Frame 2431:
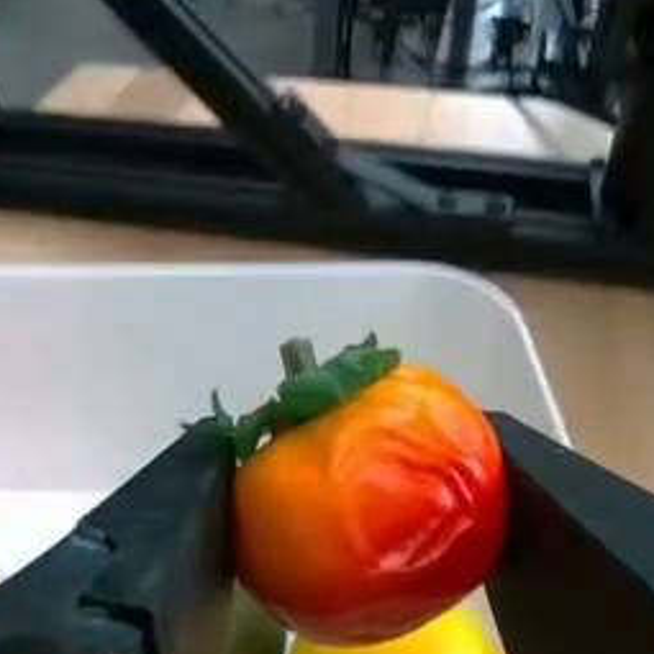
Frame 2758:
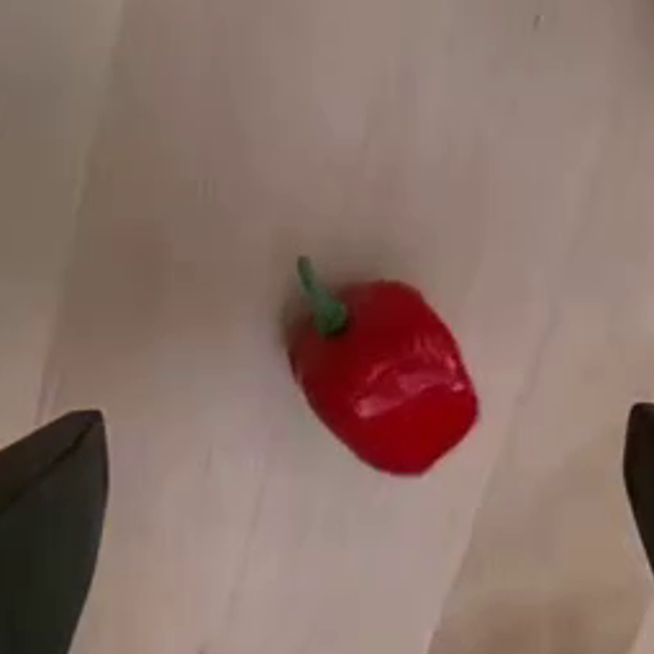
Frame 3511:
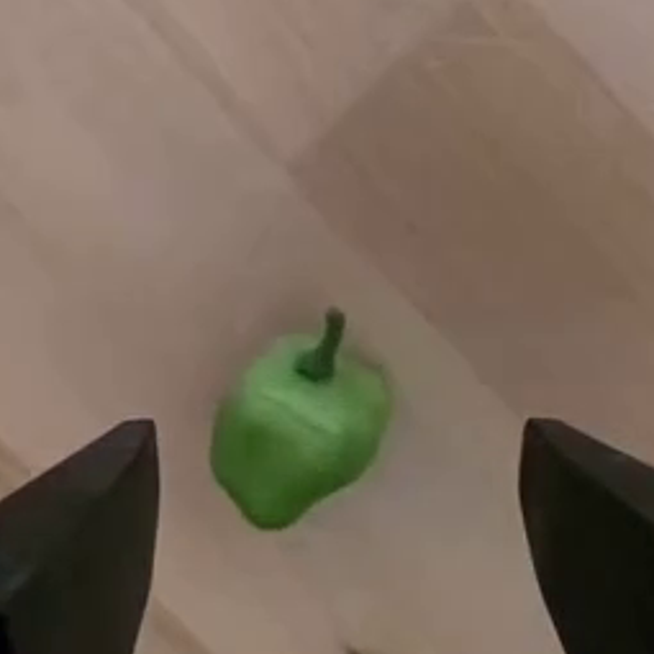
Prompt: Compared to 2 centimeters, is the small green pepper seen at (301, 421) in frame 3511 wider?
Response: Yes

